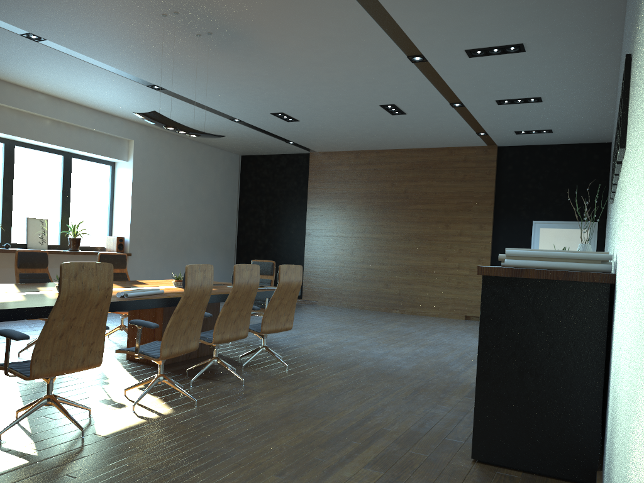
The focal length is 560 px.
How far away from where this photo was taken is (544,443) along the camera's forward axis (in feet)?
10.9

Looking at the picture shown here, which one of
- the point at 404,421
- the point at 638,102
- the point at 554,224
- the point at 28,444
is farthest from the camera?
the point at 554,224

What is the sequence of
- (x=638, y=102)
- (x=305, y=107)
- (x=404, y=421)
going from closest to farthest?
(x=638, y=102), (x=404, y=421), (x=305, y=107)

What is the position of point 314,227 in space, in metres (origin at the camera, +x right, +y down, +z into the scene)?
(-0.19, -0.97, 13.56)

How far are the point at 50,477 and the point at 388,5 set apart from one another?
16.1ft

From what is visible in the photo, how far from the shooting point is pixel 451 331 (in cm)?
995

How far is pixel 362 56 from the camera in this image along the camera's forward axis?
6891 mm

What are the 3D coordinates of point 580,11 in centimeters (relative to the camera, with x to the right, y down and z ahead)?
(248, -246, 536)

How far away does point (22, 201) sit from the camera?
9.79m

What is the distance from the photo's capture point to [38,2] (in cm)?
581

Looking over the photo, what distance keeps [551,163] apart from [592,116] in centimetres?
226

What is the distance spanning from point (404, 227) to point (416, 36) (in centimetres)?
663

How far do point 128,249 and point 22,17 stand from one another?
18.8 ft

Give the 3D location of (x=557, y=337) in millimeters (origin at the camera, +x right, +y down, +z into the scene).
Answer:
(1386, 413, 3279)

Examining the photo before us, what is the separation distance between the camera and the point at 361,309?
1297 centimetres

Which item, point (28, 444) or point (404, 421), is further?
point (404, 421)

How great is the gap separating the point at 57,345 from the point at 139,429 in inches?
31.0

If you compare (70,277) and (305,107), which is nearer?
(70,277)

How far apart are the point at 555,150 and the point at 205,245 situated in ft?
26.6

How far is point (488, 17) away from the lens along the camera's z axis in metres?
5.60

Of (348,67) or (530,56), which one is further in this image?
(348,67)

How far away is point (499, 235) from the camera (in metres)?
11.7

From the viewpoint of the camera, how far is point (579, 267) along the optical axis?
3.31 m
